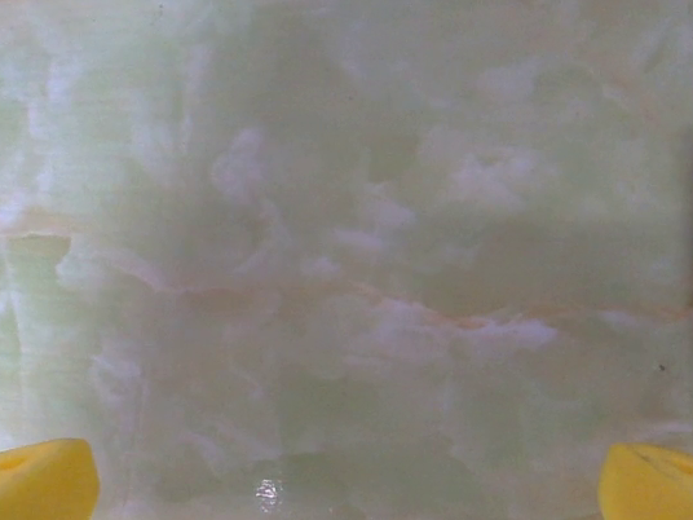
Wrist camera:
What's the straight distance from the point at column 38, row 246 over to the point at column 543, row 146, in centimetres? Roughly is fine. I'd say 11cm.
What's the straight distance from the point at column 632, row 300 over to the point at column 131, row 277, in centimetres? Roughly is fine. I'd say 10cm.
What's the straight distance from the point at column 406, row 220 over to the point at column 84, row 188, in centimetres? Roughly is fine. I'd say 7cm.
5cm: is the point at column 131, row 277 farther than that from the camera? Yes.
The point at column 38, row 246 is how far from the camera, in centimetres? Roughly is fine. Its depth is about 11cm.
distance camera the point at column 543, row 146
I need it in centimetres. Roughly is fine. That's 10cm.
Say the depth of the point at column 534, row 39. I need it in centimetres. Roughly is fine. 10cm from the camera.
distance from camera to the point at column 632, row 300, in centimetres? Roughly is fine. The point at column 632, row 300 sits about 10cm away.
